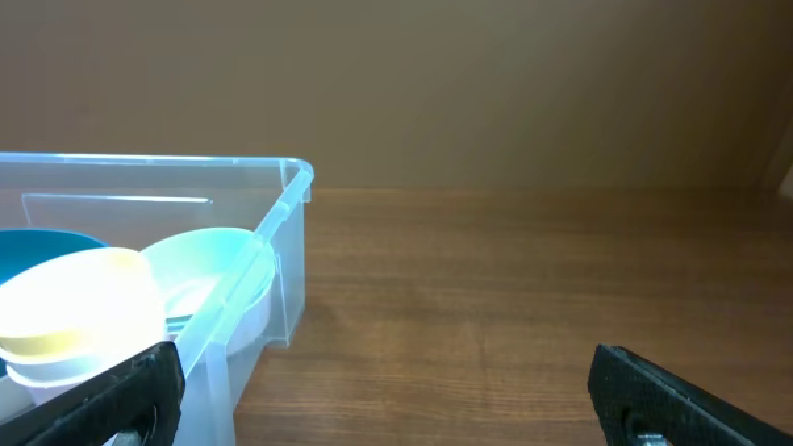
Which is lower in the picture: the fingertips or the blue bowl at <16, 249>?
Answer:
The fingertips
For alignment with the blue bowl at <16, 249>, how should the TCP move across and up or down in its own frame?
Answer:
35 cm to the left, then 12 cm down
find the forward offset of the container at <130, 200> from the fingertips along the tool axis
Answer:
28 cm
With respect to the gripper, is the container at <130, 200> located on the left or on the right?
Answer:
Left
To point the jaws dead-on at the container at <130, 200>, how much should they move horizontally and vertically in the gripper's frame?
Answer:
25 cm to the left, then 8 cm down
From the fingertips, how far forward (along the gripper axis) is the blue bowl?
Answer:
26 cm
